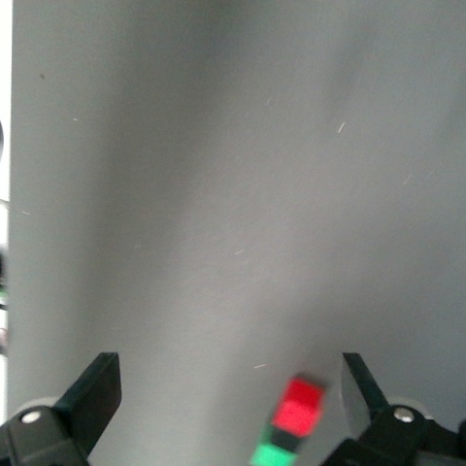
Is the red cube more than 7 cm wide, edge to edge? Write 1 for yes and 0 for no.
0
